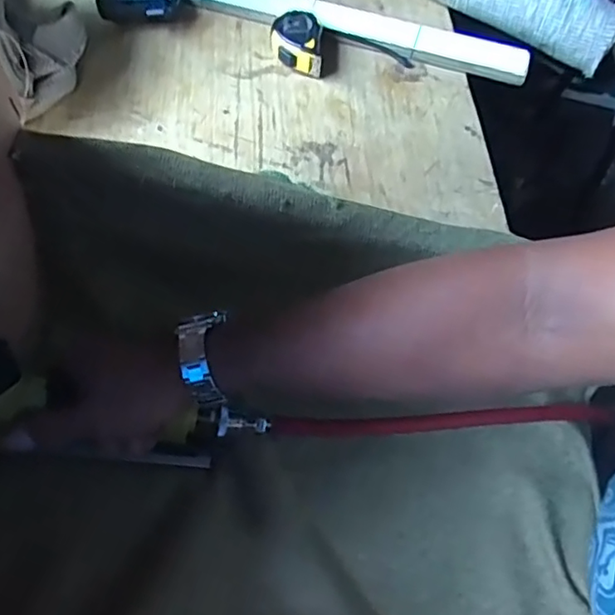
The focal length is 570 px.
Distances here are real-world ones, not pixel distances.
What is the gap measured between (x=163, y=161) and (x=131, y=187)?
1.33 inches

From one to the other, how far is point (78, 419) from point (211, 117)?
459 millimetres

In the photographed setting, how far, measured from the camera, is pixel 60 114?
0.69 m

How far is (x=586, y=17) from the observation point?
2.369 ft

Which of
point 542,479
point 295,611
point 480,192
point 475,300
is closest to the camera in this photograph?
point 475,300

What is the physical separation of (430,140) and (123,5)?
0.46 m

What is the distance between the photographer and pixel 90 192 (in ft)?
1.49

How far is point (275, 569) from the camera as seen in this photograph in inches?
18.14

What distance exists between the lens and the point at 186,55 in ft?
2.50

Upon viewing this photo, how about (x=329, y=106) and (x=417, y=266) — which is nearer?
(x=417, y=266)

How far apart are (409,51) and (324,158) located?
8.81 inches

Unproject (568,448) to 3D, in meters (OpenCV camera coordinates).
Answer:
(0.230, 0.124, 0.511)

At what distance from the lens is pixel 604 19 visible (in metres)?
0.72

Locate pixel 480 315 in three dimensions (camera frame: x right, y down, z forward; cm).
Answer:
(10.1, 0.5, 33.6)

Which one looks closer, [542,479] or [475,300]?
[475,300]

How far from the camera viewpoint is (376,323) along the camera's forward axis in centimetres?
35.0

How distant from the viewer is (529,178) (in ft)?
5.91

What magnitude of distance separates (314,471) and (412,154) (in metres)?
0.42

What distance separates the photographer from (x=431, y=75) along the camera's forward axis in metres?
0.77

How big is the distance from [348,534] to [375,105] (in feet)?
1.74

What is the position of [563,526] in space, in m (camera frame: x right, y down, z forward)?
(0.214, 0.182, 0.486)

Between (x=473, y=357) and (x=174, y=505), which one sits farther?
(x=174, y=505)

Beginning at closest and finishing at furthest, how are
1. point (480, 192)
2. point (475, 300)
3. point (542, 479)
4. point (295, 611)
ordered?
point (475, 300)
point (295, 611)
point (542, 479)
point (480, 192)
